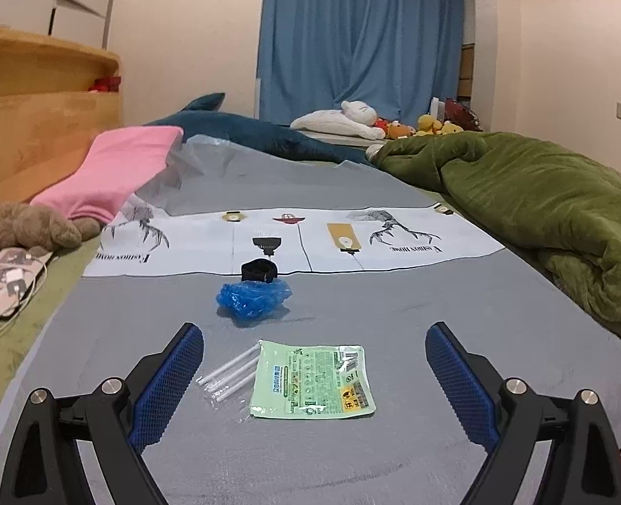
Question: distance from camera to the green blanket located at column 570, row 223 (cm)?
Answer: 42.3 cm

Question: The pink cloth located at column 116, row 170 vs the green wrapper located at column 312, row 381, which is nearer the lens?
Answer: the green wrapper

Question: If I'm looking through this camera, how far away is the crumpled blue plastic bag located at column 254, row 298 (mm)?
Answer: 368 mm

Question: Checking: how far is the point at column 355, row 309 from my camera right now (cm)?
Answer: 41.7 cm

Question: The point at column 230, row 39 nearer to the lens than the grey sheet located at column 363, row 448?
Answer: no

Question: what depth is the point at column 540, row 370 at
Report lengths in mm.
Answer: 286 mm

